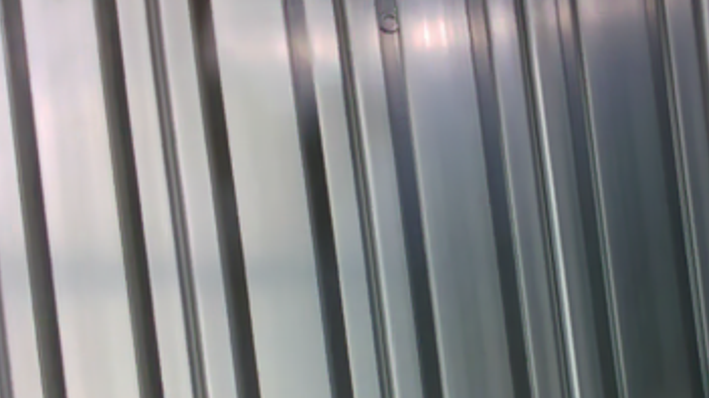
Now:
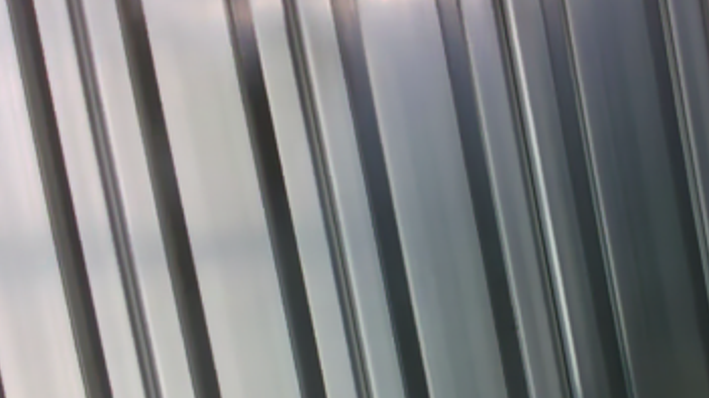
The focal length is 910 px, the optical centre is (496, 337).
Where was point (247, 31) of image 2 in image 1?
[306, 90]
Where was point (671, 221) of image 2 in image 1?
[668, 275]
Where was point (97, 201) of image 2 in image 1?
[164, 230]
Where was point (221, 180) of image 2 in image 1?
[275, 218]
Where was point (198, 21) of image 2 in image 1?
[265, 78]
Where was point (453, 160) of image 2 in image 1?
[480, 212]
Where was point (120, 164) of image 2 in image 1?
[186, 199]
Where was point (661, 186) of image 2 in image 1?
[661, 245]
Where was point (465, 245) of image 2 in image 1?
[487, 287]
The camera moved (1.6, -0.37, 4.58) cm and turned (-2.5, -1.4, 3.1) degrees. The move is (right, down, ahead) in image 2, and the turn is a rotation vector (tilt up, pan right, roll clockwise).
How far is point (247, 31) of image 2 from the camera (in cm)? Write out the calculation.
Same point in image 1: (306, 90)
Lens distortion: small
Corrected for the turn = (306, 90) rotated by (2.5, 1.4, -3.1) degrees = (313, 58)
Shift in x = 313 − 247 = 66 px
Pixels from centre = 313 − 496 = -183 px
Depth = (focal length × move right − pixels from centre × move ahead) / shift = (910 × 1.6 − (-183) × 4.58) / 66 = (1456 − (-838.14)) / 66 = 2294.14 / 66 = 34.8 cm
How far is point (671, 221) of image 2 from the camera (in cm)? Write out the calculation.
Same point in image 1: (668, 275)
Lens distortion: small
Corrected for the turn = (668, 275) rotated by (2.5, 1.4, -3.1) degrees = (687, 225)
Shift in x = 687 − 671 = 16 px
Pixels from centre = 687 − 496 = 191 px
Depth = (focal length × move right − pixels from centre × move ahead) / shift = (910 × 1.6 − 191 × 4.58) / 16 = (1456 − 874.78) / 16 = 581.22 / 16 = 36.3 cm
